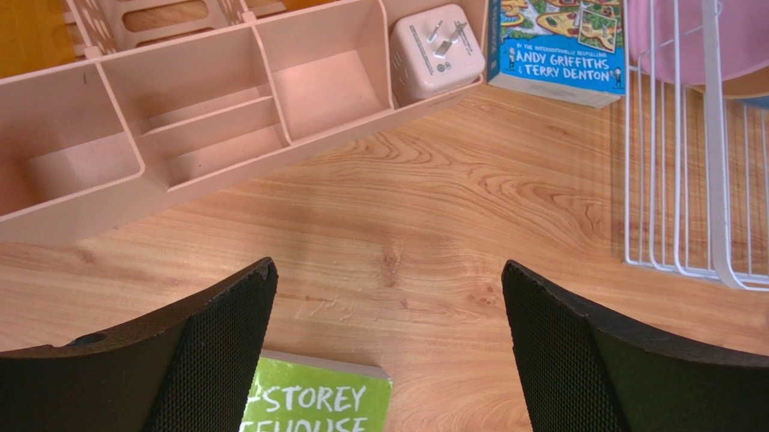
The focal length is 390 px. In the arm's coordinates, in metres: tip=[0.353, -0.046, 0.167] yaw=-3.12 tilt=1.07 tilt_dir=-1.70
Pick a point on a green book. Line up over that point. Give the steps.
Green book: pixel (313, 395)
Where the gripper would land: (333, 277)
Offset right in the picture ≈ -0.014 m
Offset up in the picture ≈ -0.079 m
Picture right, in the arm's axes = (cos(yaw), sin(yaw)) = (cos(-3.12), sin(-3.12)) = (-1.000, -0.022)
Picture up, in the arm's axes = (-sin(yaw), cos(yaw)) = (0.022, -1.000)
Move = offset right · picture right + offset up · picture up = -0.014 · (-1.000, -0.022) + (-0.079) · (0.022, -1.000) = (0.012, 0.079) m
Target = tip + move = (0.353, -0.046) + (0.012, 0.079) = (0.365, 0.033) m
Length of the move = √(0.012² + 0.079²) = 0.080 m
Lined up before moving (within 0.02 m)? 0.080 ≥ 0.02, so no
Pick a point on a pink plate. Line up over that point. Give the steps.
Pink plate: pixel (743, 32)
Where the gripper would land: (333, 277)
Offset right in the picture ≈ 0.309 m
Offset up in the picture ≈ 0.199 m
Picture right, in the arm's axes = (cos(yaw), sin(yaw)) = (cos(-3.12), sin(-3.12)) = (-1.000, -0.022)
Picture up, in the arm's axes = (-sin(yaw), cos(yaw)) = (0.022, -1.000)
Move = offset right · picture right + offset up · picture up = 0.309 · (-1.000, -0.022) + 0.199 · (0.022, -1.000) = (-0.305, -0.206) m
Target = tip + move = (0.353, -0.046) + (-0.305, -0.206) = (0.048, -0.252) m
Length of the move = √((-0.305)² + (-0.206)²) = 0.368 m
Lined up before moving (within 0.02 m)? 0.368 ≥ 0.02, so no
